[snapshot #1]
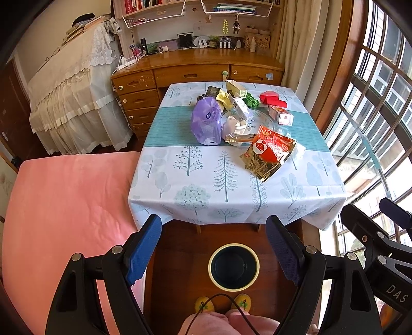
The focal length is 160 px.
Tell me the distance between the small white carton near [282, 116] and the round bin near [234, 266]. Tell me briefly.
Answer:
About 27.2 inches apart.
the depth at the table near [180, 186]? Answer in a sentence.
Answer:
That's 13.9 inches.
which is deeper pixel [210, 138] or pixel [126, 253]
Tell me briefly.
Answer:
Probably pixel [210, 138].
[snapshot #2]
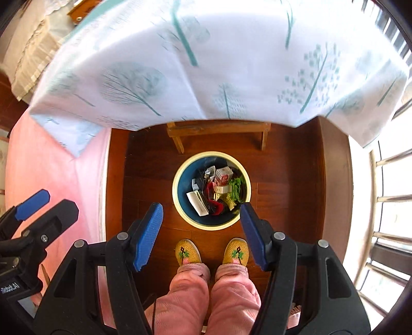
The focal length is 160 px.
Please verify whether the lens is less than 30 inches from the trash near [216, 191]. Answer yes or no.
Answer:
yes
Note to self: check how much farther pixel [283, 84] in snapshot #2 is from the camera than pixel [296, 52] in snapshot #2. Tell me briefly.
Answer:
Roughly 1.9 inches farther from the camera.
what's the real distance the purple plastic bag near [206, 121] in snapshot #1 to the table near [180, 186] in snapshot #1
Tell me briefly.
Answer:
About 7.1 inches, straight-line.
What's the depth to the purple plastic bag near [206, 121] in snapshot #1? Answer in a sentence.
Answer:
That's 15.7 inches.
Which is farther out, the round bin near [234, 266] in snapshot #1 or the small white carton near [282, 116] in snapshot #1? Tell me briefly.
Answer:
the round bin
